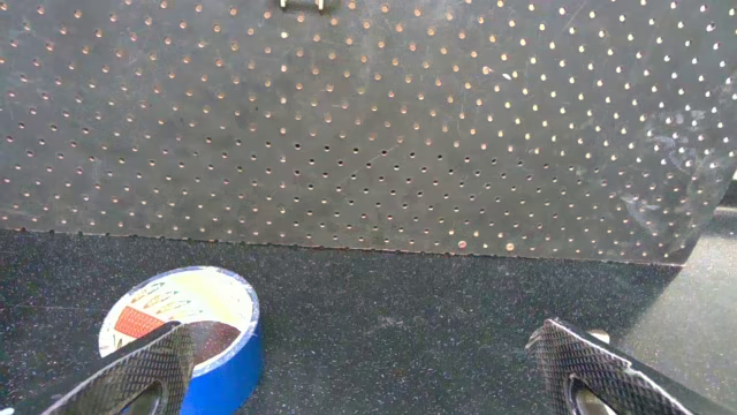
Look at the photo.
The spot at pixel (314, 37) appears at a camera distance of 285 millimeters.
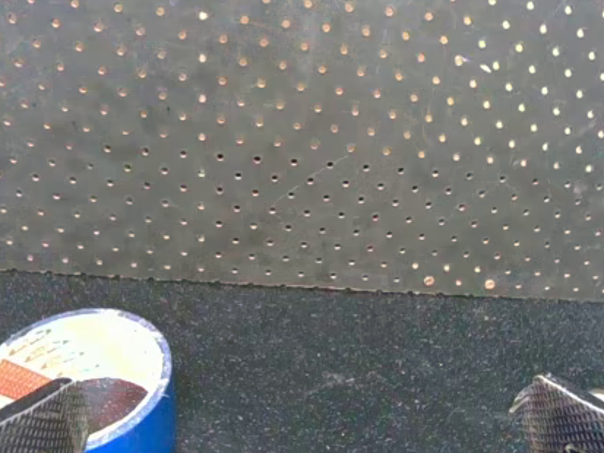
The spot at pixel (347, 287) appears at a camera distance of 375 millimeters.
